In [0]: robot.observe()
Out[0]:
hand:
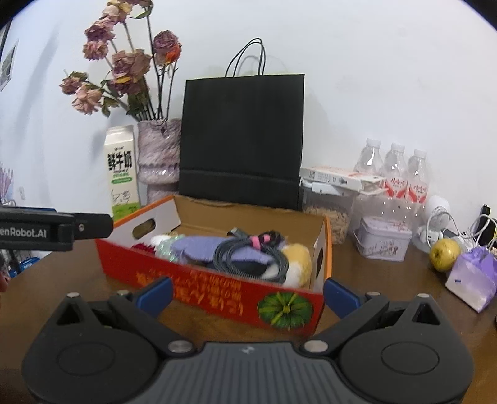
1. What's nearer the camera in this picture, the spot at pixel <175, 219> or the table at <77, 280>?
the table at <77, 280>
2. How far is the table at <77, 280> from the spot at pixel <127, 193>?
25.2 cm
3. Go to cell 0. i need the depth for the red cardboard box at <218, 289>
24.0 cm
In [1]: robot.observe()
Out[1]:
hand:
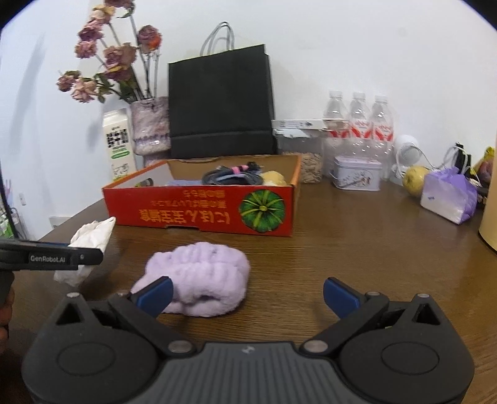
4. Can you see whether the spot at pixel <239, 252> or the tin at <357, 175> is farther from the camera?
the tin at <357, 175>
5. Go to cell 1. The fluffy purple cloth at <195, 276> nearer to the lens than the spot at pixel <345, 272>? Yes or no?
yes
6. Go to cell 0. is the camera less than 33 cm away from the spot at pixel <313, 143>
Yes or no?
no
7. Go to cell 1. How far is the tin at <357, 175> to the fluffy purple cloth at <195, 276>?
41.3 cm
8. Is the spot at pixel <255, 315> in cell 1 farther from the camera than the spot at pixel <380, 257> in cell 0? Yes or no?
no
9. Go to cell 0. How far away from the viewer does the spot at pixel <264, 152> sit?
40.8 cm
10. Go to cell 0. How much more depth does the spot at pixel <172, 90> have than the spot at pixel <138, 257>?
25.5 cm
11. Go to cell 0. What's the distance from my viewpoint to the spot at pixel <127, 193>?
48.3 cm
